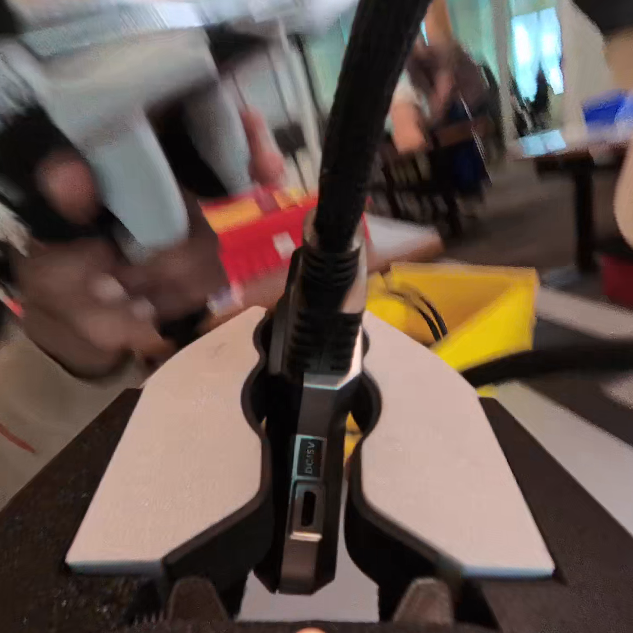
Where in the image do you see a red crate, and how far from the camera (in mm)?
(265, 236), 1014 mm

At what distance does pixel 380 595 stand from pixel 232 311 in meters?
0.623

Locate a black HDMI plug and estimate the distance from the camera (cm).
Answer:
[317,318], 8.5 cm

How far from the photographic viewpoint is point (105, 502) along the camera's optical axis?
68mm

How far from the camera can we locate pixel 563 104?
4792 millimetres

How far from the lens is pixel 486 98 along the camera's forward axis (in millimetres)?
3837

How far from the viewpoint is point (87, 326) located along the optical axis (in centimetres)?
22.0

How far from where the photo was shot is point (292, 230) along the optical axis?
1032 mm

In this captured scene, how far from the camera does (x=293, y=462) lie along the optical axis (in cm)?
9.5

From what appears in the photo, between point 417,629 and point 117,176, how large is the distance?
158 mm

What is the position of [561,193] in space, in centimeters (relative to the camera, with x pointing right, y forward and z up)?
(228.3, 431.5, 112.4)

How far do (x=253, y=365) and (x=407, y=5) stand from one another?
0.235ft

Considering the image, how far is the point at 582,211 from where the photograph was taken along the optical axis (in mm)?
2387

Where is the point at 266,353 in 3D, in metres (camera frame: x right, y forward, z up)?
(-0.013, 0.117, -0.010)

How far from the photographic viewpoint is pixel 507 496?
7.2 cm

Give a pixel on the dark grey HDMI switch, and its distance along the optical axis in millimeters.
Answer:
(309, 493), 96 millimeters
